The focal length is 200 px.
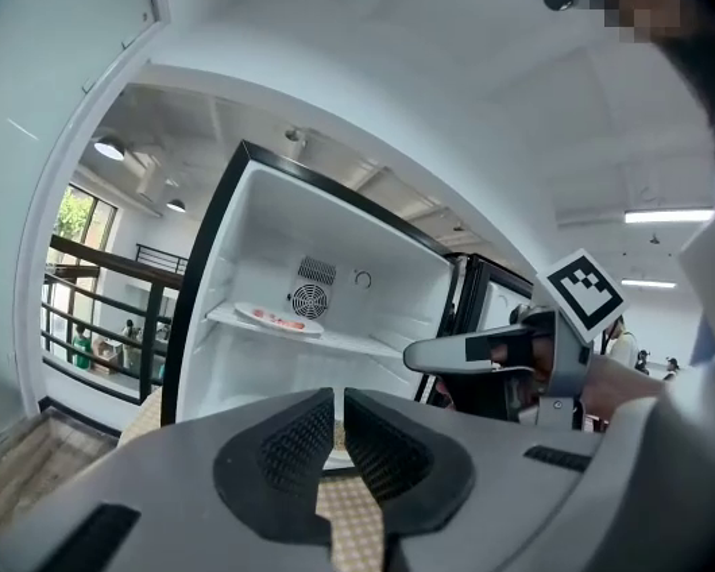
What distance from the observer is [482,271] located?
33.3cm

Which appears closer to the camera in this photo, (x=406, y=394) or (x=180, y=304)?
(x=180, y=304)

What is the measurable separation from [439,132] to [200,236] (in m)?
1.933

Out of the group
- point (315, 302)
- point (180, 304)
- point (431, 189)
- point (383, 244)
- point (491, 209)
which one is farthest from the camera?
point (491, 209)

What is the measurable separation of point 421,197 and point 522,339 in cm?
410.6

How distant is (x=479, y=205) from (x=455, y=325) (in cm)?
178.0

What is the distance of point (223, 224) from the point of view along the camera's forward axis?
19.6cm

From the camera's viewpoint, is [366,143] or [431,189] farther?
[431,189]

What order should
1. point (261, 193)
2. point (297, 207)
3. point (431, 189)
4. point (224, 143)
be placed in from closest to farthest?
point (261, 193) < point (297, 207) < point (431, 189) < point (224, 143)

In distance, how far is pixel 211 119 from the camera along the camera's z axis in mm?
2049

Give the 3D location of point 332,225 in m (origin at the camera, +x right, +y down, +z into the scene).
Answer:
(-0.041, -0.102, 0.335)

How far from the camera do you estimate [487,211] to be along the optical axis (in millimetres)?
1705

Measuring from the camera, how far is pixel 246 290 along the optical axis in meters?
0.390

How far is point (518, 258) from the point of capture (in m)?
2.196

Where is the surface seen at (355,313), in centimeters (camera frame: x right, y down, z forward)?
(-0.5, 7.1, 51.8)

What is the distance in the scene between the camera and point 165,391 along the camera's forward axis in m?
0.168

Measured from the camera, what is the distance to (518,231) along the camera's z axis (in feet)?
6.639

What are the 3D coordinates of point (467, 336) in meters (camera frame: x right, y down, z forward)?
(0.085, 0.039, 0.147)

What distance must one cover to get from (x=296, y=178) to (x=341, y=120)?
1.235 m

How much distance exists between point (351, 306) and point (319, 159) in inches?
146.26

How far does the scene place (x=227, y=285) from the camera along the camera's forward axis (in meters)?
0.325

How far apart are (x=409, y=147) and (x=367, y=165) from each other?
2282 mm

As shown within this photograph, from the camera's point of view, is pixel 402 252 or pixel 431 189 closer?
pixel 402 252
